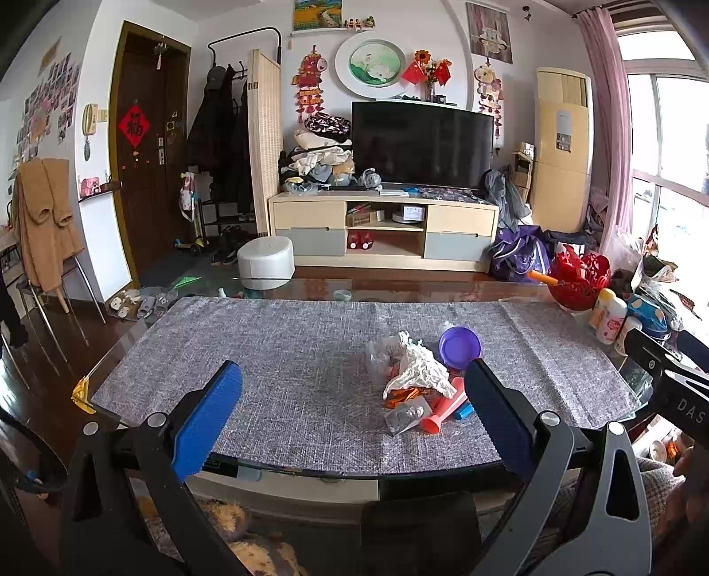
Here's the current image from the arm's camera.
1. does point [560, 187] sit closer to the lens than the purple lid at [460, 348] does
No.
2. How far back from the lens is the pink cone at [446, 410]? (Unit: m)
0.317 m.
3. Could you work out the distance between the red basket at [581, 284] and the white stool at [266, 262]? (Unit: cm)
130.3 cm.
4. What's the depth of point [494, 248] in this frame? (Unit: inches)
63.1 in.
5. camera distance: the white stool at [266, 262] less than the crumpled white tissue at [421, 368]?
No.
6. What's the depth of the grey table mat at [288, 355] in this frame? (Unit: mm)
455 mm.
